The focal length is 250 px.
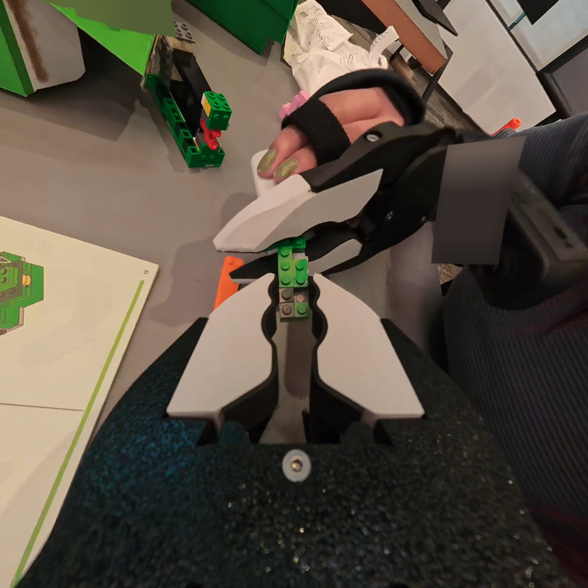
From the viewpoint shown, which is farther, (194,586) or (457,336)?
(457,336)

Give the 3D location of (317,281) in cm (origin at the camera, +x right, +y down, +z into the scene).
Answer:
(1.1, -0.6, 11.8)

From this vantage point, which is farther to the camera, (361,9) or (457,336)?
(361,9)

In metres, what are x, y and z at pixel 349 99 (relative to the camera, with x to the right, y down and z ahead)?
(0.030, -0.106, 0.134)

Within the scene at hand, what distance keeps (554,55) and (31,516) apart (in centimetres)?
527.1

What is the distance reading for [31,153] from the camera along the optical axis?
6.47 inches

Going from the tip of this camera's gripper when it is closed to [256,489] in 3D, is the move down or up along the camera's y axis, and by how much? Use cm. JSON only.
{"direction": "down", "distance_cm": 4.6}

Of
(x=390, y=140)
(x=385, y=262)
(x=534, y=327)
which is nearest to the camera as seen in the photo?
(x=390, y=140)

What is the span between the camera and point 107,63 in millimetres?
215

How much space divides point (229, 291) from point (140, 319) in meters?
0.06

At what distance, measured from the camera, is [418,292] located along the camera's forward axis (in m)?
0.34

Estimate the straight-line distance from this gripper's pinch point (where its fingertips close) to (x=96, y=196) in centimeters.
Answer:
15.7

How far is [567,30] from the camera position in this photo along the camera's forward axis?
2.78 metres

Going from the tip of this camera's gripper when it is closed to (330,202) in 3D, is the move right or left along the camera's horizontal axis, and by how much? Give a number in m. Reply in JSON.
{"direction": "right", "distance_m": 0.018}

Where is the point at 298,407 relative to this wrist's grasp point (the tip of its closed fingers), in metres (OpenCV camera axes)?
(0.003, 0.101, 0.056)

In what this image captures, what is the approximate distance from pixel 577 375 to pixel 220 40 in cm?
48.6

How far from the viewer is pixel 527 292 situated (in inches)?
4.57

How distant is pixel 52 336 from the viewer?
13.9cm

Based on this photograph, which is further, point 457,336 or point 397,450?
point 457,336

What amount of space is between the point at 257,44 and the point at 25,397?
17.31 inches

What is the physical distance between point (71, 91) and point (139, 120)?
0.05m

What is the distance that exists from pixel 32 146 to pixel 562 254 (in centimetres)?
31.0

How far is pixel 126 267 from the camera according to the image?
0.552 feet

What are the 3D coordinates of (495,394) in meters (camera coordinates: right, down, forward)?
(0.172, 0.086, 0.210)

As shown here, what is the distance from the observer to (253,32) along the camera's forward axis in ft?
1.03

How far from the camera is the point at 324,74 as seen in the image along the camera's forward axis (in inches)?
13.19

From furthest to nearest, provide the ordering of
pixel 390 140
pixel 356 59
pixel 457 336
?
pixel 356 59 > pixel 457 336 > pixel 390 140
